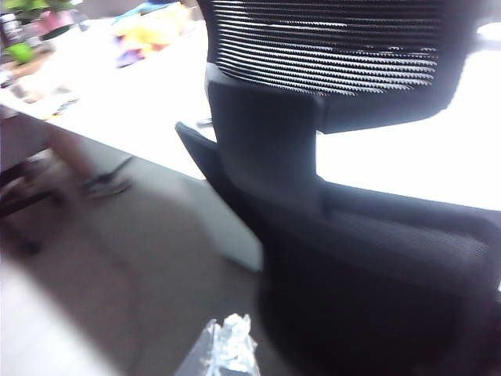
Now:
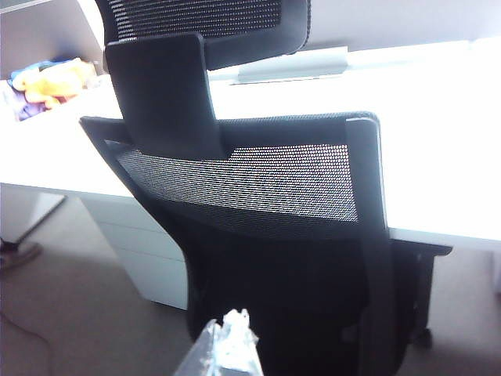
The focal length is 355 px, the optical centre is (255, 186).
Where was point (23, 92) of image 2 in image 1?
[124, 37]
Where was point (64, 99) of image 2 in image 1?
[159, 47]
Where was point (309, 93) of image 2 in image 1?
hidden
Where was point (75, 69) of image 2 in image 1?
[173, 13]
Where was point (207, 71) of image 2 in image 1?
[320, 134]
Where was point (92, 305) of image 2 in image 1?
[171, 246]
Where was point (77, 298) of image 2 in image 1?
[159, 235]
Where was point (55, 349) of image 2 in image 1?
[138, 280]
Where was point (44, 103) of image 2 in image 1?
[140, 50]
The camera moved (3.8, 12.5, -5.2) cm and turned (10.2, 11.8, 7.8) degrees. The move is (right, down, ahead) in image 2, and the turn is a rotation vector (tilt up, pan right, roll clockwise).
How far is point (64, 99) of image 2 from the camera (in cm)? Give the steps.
In image 1: (159, 47)
Lens distortion: small
Without the rotation = (159, 47) rotated by (-10.2, -11.8, -7.8) degrees = (67, 127)
Disparity in y = 127 − 99 = 28 px
Pixels from centre = 127 − 186 = -59 px
Depth = (focal length × move down − pixels from centre × move ahead) / disparity = (355 × 12.5 − (-59) × (-5.2)) / 28 = (4437.5 − 306.8) / 28 = 4130.7 / 28 = 147.5 cm
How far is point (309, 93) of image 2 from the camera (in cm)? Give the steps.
In image 1: hidden, so can't triangulate
Depth by eye ≈ 98.4 cm
